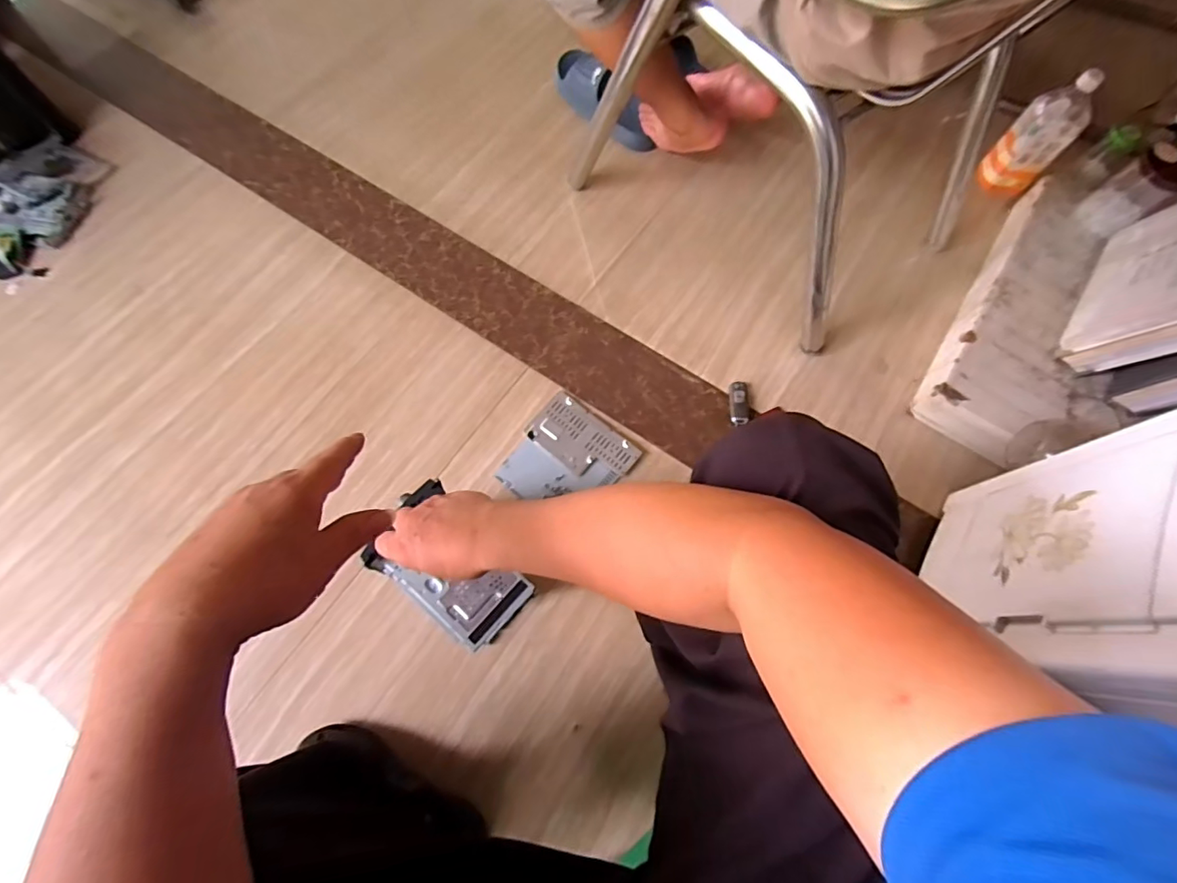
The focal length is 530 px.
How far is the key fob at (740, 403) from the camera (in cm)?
88.0
